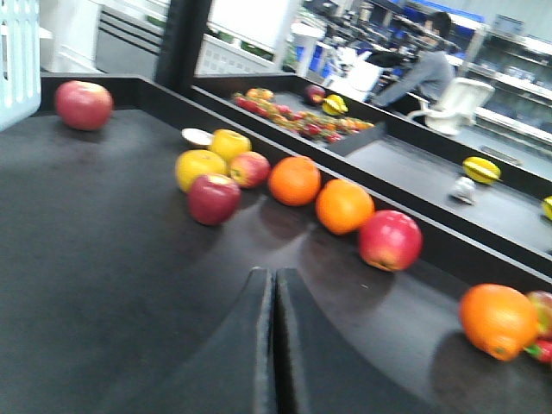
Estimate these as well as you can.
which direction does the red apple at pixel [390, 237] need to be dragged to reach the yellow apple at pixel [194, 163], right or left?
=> left
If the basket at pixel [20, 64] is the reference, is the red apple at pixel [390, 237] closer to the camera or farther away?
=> farther
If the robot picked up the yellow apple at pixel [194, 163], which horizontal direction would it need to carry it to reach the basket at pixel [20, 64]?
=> left
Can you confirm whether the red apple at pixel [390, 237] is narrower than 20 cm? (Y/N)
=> Y
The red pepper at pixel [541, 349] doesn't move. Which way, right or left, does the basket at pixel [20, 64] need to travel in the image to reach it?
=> right
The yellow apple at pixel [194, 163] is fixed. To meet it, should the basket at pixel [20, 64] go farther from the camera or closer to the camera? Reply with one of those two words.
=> farther
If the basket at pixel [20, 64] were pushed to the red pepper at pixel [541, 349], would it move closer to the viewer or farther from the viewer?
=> farther
